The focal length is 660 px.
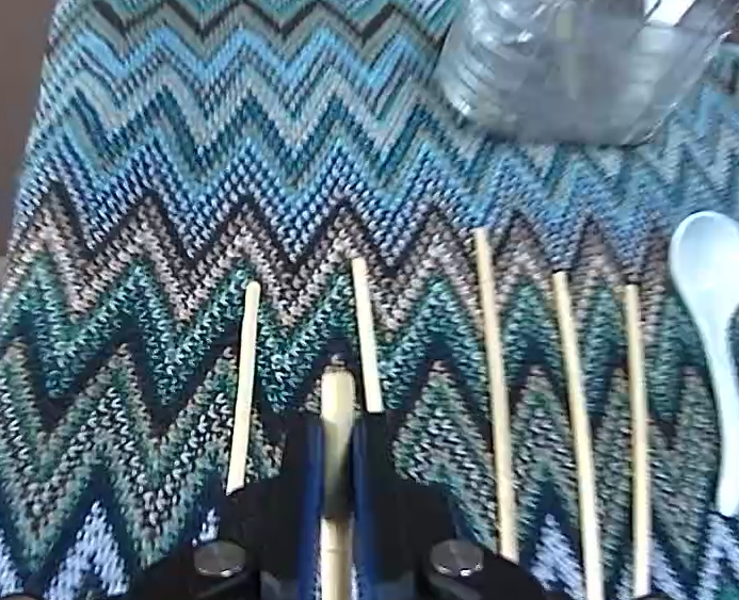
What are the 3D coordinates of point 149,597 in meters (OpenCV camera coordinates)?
(-0.026, 0.037, 0.071)

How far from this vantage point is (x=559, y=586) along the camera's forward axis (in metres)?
0.23

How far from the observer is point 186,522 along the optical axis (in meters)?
0.21

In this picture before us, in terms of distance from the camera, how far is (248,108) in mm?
306

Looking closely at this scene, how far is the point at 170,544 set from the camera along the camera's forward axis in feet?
0.68

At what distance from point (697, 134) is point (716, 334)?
15.2cm

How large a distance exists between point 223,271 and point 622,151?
0.23 m

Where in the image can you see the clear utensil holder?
[593, 41]

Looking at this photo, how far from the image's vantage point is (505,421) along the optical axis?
251 millimetres

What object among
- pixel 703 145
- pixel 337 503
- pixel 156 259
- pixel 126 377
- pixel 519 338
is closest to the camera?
pixel 337 503

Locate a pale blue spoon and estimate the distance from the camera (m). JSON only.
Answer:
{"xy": [717, 329], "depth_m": 0.292}

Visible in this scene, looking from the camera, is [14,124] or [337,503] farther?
[14,124]

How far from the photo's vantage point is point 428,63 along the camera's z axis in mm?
348

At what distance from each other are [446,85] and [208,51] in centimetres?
12.7

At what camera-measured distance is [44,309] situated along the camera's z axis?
227 millimetres

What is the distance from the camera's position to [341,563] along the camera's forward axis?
4.63 inches

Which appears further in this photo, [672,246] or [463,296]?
[672,246]

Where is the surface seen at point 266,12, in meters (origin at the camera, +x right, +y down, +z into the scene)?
(-0.058, -0.164, 0.345)

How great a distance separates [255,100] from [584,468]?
22.7cm

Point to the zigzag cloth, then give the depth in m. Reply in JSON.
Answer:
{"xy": [240, 136], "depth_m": 0.296}
